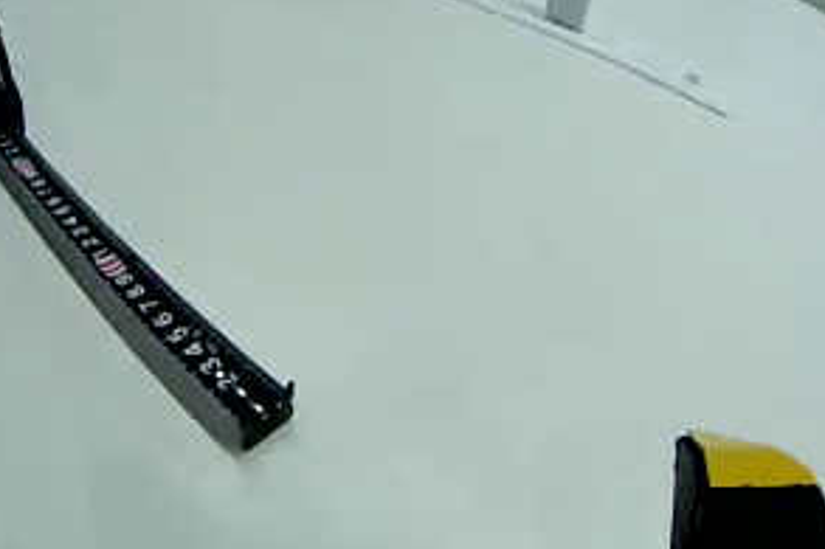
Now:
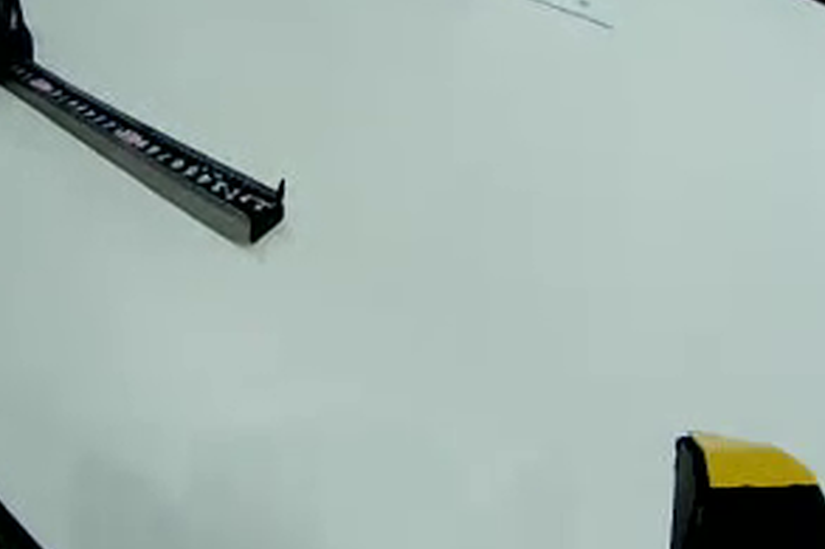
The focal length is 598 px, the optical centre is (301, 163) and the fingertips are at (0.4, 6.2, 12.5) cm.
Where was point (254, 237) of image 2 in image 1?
[248, 444]
